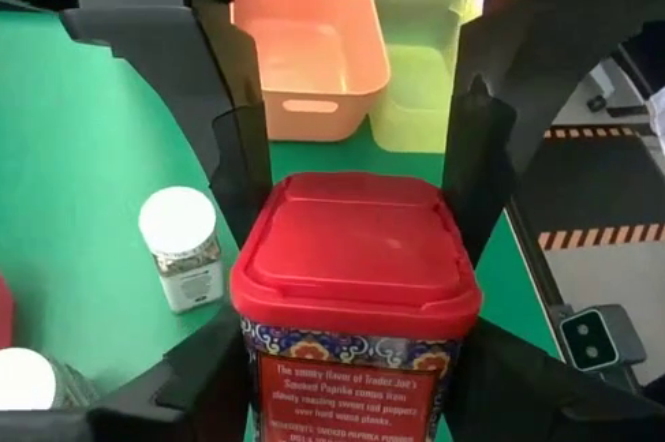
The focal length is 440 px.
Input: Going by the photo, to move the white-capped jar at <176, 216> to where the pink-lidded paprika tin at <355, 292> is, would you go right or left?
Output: Right.
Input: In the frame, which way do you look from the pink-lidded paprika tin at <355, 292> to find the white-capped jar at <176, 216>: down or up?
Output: Up.
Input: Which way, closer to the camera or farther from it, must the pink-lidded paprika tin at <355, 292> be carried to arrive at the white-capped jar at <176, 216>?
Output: Farther.
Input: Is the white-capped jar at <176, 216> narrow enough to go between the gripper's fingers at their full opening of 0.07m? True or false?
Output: True.
